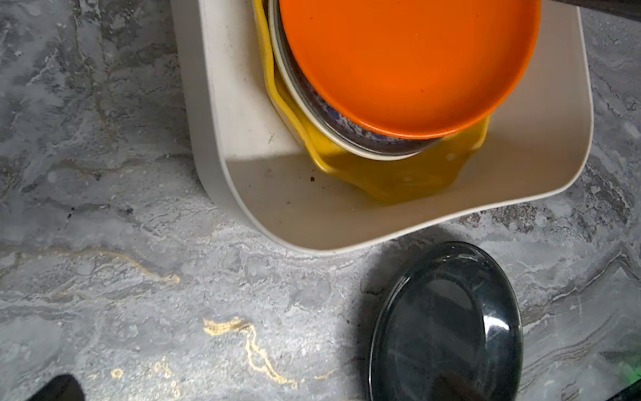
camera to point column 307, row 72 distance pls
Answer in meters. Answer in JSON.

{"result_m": 0.209}

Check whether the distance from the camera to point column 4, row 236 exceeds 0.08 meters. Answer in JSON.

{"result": true}

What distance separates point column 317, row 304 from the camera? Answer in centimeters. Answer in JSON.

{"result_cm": 25.0}

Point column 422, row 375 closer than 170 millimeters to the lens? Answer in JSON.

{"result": false}

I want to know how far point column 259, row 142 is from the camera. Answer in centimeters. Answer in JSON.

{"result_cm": 22.6}

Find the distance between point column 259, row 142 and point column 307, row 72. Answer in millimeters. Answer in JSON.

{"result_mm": 49}

